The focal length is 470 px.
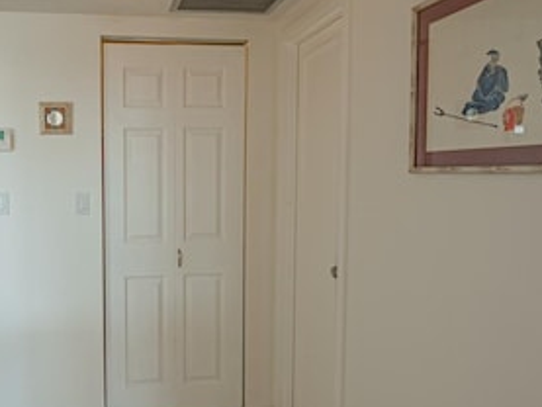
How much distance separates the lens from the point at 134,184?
8.13 feet

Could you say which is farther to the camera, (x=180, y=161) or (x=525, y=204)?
(x=180, y=161)

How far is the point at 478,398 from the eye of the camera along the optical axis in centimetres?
142

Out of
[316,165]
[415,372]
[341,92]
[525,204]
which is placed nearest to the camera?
[525,204]

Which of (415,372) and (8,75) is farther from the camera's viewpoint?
(8,75)

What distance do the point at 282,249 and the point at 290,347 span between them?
55 centimetres

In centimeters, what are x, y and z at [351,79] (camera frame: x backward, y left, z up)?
(-199, -27, 49)

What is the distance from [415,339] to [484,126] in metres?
0.68

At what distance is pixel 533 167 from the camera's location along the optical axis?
1235 mm

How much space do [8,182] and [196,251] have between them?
3.61 ft

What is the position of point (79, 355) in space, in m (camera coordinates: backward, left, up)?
(-2.37, 1.06, -0.84)

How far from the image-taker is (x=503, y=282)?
135cm

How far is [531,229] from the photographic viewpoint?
1274 millimetres

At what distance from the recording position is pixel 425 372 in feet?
5.25

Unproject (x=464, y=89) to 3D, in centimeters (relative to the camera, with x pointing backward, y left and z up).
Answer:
(-142, -47, 30)

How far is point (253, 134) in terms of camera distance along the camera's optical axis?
8.79 ft

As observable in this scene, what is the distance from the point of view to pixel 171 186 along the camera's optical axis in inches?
100

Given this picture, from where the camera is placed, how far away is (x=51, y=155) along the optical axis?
2.25 meters

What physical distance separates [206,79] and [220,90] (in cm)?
10

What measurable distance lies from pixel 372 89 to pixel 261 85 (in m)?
0.96

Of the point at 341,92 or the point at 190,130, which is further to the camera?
the point at 190,130

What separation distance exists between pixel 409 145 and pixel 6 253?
194 centimetres

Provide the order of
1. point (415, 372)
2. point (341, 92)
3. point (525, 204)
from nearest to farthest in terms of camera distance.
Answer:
1. point (525, 204)
2. point (415, 372)
3. point (341, 92)
